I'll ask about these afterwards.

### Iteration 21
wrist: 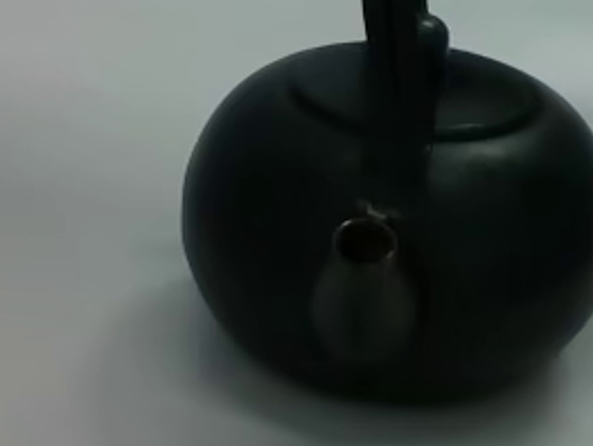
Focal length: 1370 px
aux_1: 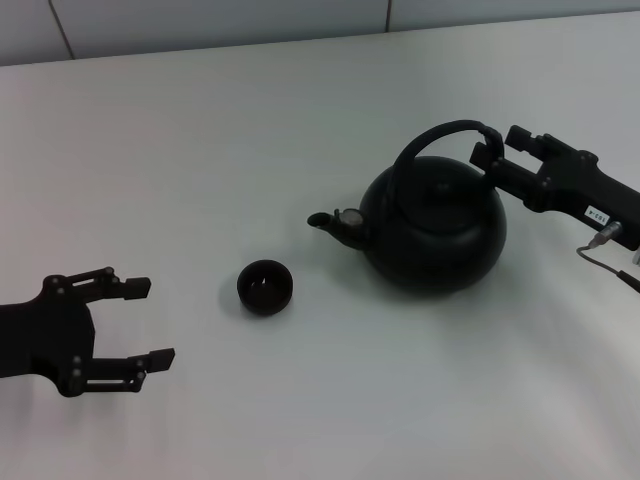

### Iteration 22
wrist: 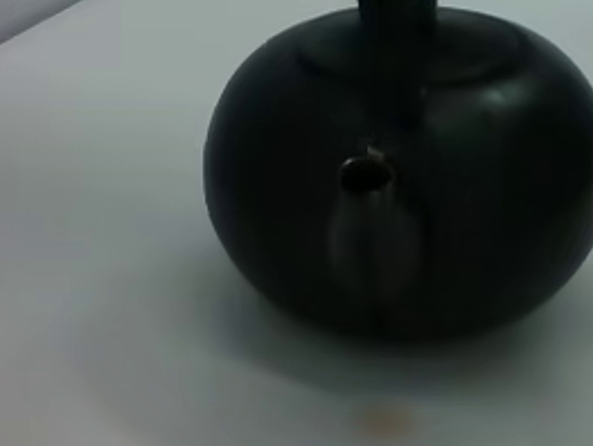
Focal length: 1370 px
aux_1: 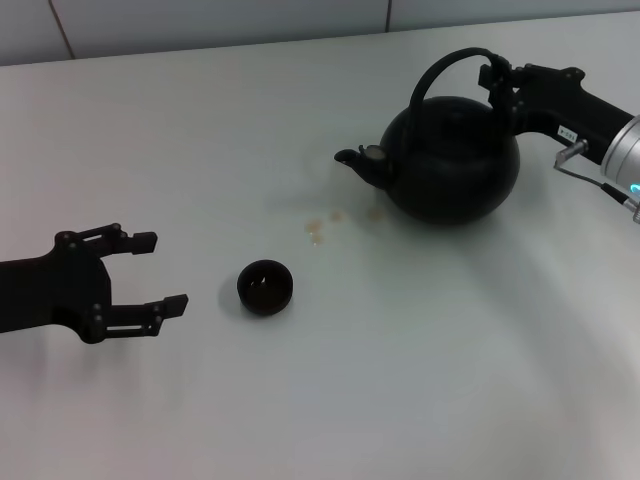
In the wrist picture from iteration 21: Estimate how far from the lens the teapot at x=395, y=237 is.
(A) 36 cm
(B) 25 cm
(A)
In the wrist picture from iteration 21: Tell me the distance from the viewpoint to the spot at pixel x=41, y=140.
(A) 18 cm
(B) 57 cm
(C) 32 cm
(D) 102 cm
(B)
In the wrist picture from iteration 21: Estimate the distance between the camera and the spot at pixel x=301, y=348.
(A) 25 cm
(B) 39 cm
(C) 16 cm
(B)
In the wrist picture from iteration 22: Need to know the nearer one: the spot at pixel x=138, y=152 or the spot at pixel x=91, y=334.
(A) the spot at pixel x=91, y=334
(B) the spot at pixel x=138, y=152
(A)
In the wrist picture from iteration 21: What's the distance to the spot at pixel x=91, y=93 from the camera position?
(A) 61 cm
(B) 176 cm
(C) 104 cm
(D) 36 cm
(A)
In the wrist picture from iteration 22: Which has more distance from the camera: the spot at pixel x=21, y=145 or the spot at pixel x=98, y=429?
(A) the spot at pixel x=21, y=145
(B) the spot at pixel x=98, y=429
(A)
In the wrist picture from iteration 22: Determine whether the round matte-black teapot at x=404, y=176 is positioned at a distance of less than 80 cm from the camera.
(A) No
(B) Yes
(B)
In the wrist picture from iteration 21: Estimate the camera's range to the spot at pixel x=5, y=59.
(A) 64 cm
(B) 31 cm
(A)
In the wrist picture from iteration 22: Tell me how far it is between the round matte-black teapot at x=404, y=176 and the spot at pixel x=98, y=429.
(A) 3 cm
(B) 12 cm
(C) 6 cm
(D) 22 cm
(B)
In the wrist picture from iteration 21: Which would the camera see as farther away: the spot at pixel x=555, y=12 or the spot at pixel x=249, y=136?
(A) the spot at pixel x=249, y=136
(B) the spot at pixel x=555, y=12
(B)
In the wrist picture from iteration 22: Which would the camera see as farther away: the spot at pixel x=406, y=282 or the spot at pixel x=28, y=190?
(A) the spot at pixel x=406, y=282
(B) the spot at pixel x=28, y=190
(B)
